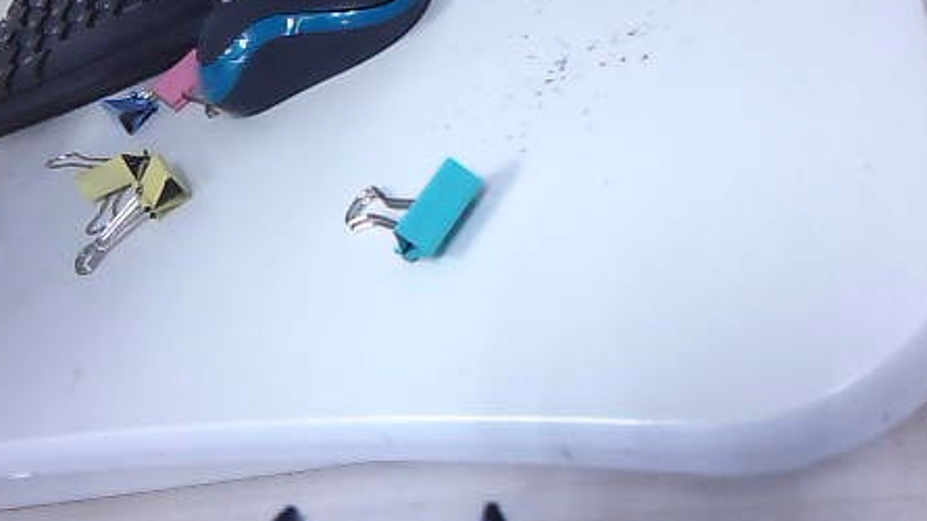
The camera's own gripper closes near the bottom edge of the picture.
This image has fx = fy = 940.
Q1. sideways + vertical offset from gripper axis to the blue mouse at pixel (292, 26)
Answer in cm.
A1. 6.6 cm left / 5.8 cm down

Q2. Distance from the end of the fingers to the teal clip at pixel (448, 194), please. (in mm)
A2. approx. 153 mm

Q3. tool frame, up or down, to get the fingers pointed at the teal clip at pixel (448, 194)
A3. down

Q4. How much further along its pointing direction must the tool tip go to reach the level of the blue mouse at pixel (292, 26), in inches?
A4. approx. 9.8 in

